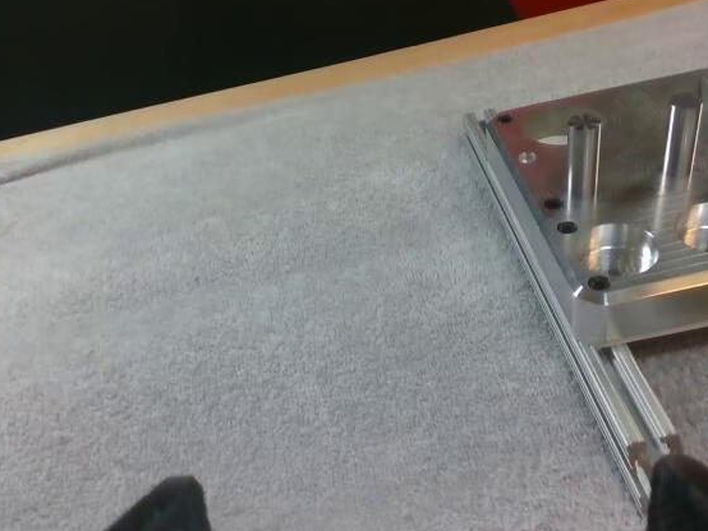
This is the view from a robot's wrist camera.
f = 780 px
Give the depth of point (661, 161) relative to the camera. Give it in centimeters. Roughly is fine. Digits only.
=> 42
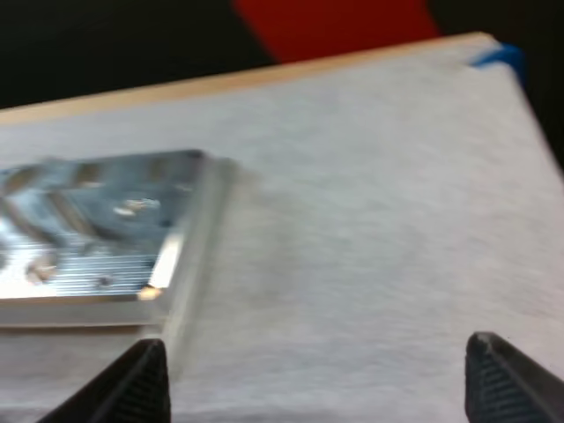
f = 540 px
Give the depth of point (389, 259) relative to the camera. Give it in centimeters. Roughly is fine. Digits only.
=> 45
